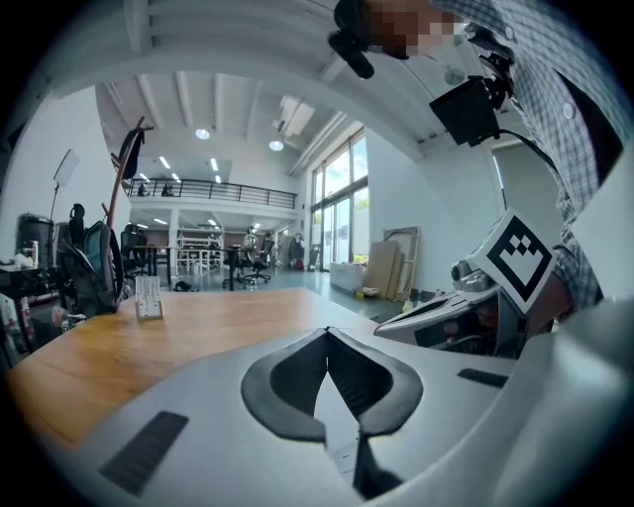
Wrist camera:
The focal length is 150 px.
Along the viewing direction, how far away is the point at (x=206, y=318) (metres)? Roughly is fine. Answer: 0.4
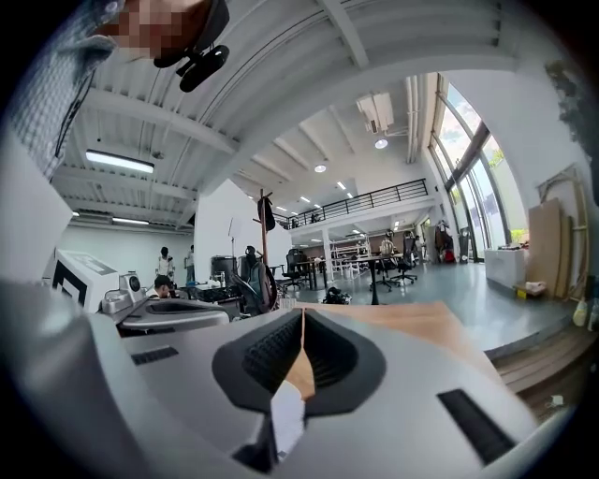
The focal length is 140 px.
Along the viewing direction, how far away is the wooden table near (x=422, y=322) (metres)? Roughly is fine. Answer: 0.4
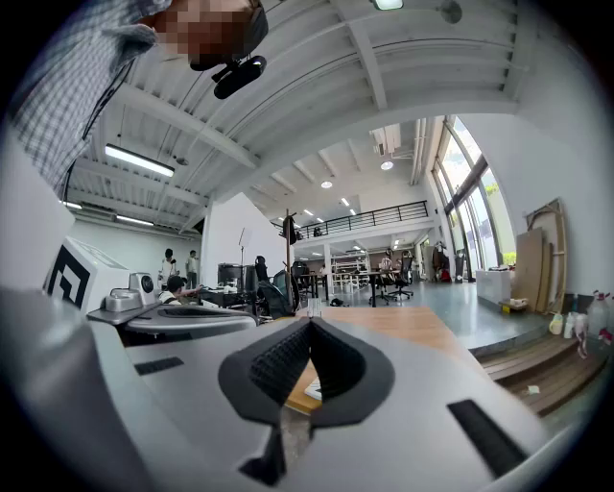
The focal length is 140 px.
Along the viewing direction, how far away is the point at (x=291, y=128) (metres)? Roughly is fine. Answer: 1.6
